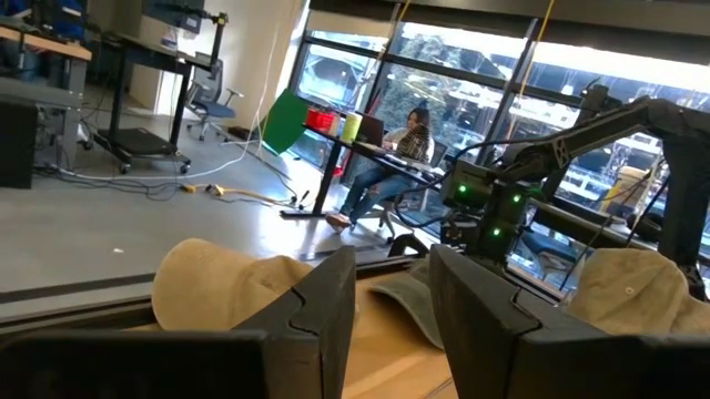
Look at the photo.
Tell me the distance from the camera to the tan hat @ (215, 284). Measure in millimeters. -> around 343 mm
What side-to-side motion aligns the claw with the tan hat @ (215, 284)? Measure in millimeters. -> left 148 mm
